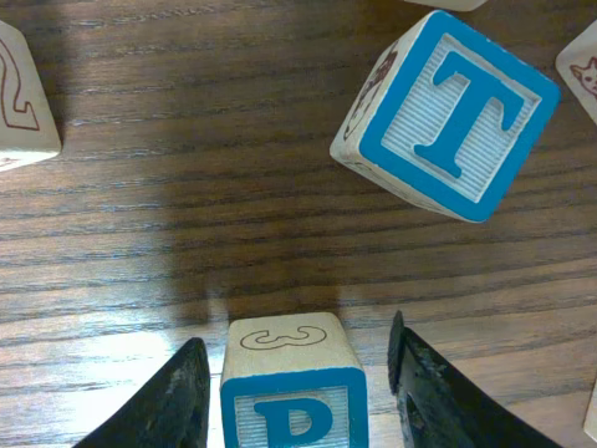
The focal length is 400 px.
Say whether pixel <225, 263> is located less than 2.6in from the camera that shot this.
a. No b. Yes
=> a.
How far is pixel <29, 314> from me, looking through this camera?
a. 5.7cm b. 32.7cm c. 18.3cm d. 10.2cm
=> d.
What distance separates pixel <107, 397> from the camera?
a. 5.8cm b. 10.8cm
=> b.
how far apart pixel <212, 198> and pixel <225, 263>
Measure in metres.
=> 0.017m
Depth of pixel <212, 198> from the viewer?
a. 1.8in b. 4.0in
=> b.
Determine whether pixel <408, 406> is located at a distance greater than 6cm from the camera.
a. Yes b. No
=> a.
